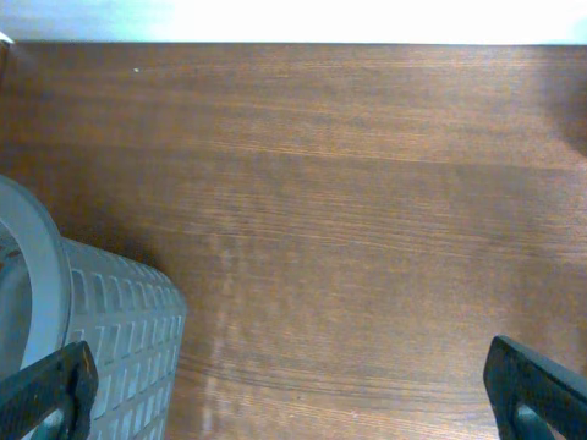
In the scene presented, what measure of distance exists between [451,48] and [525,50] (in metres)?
0.084

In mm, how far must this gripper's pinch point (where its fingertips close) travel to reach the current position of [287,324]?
365

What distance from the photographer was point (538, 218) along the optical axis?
430 mm

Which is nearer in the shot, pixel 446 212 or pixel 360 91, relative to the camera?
pixel 446 212

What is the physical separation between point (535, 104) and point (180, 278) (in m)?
0.463

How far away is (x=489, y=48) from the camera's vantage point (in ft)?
1.554

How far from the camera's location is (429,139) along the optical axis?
46.5 centimetres

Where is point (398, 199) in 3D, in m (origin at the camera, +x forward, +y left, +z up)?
(0.457, -0.120, 0.023)

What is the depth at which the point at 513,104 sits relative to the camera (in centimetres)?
45.7

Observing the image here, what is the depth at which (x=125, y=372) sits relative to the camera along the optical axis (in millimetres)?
309

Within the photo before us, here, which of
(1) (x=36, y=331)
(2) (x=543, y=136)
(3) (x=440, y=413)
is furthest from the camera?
(2) (x=543, y=136)

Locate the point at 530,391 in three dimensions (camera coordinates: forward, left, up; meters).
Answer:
(0.076, -0.046, -0.033)

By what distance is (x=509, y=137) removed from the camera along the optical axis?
451 millimetres

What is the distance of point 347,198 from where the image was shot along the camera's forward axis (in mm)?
467

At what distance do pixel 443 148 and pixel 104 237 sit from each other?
0.431 meters

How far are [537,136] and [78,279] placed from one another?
0.475m

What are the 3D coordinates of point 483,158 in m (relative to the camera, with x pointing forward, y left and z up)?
(0.451, -0.217, 0.070)

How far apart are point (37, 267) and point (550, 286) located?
458 millimetres

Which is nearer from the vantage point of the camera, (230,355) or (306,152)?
(230,355)

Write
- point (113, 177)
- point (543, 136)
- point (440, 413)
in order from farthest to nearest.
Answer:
point (113, 177) → point (543, 136) → point (440, 413)

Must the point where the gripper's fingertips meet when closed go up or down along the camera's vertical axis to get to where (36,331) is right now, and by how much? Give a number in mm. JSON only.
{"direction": "down", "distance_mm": 21}

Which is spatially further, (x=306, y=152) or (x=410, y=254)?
(x=306, y=152)

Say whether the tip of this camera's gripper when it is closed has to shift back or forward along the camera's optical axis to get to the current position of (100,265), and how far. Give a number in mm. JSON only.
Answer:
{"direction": "forward", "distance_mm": 187}

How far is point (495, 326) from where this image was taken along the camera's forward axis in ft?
1.365

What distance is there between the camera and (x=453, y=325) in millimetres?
423

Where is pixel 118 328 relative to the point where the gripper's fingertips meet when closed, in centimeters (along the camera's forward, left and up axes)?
(19.1, 12.6, -4.4)
